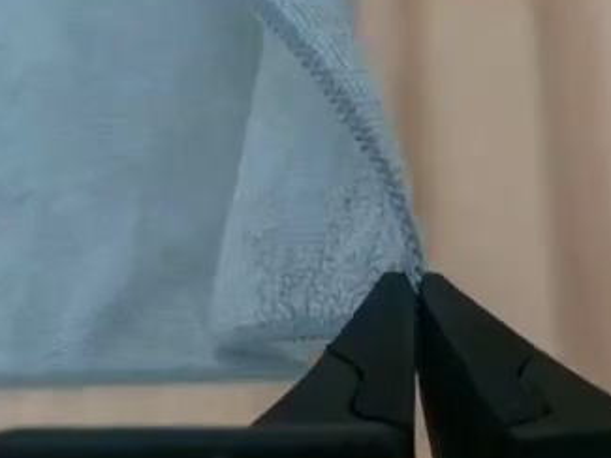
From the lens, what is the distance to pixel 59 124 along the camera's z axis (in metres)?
0.218

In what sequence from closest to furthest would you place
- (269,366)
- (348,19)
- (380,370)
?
(380,370) < (269,366) < (348,19)

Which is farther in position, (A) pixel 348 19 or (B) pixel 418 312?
(A) pixel 348 19

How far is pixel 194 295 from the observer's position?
200 millimetres

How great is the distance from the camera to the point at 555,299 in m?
0.185

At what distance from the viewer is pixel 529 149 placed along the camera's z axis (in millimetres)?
195

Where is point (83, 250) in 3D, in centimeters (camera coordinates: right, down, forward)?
(-7.3, 0.7, 20.8)

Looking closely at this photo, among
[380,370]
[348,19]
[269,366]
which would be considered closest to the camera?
[380,370]

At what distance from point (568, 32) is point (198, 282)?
15.2 cm

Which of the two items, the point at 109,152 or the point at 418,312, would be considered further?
the point at 109,152

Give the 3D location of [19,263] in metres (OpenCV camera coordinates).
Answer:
(-0.094, 0.011, 0.210)

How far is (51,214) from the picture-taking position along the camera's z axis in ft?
0.694

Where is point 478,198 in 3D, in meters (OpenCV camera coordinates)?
(0.056, -0.010, 0.194)

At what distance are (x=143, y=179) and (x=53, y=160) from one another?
0.109ft

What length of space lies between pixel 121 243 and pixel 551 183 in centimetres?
14.3

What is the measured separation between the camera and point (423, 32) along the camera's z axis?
0.208 meters

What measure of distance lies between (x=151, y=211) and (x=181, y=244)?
1.6cm

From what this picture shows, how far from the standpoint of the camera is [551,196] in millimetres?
191

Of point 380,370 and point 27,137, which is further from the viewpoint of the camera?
point 27,137

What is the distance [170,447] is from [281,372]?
0.156 metres

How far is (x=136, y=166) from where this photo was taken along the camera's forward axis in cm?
21.1

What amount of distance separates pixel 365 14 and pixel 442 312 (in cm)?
15.3

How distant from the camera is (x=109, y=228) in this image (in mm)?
208
